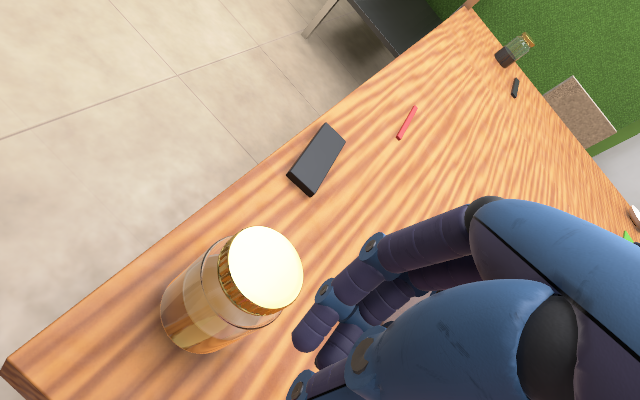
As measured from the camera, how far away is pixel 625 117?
113.16 inches

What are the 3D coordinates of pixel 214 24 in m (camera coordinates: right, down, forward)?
(-0.502, -0.836, 1.916)

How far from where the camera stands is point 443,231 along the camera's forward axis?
5.50 inches

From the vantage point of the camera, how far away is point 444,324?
90 mm

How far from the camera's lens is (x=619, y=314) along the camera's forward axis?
6.7 cm

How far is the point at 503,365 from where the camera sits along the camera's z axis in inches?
3.07

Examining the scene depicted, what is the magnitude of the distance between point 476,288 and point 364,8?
7.697 feet

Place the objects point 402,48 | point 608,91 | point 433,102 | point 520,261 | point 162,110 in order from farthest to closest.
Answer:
point 608,91, point 402,48, point 162,110, point 433,102, point 520,261

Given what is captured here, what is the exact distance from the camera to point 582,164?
191.8 cm

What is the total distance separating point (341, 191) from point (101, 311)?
0.388m

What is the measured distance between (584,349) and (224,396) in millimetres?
378

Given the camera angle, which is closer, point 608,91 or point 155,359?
point 155,359

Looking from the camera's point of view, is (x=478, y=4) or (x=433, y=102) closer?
(x=433, y=102)

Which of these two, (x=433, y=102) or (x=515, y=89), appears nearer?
(x=433, y=102)

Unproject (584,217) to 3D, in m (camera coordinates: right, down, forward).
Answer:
(0.979, 0.065, 1.489)

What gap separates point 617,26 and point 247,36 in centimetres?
242.3

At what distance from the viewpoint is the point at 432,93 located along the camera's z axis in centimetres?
111.4

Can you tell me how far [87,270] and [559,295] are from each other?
3.930 ft

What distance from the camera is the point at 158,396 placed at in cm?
34.8

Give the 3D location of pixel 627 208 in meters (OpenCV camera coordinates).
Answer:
(1.605, 0.044, 2.101)

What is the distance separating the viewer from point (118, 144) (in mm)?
1299

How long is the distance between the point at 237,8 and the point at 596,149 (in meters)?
2.883

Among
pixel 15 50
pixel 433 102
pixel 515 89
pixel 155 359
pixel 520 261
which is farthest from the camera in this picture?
pixel 515 89
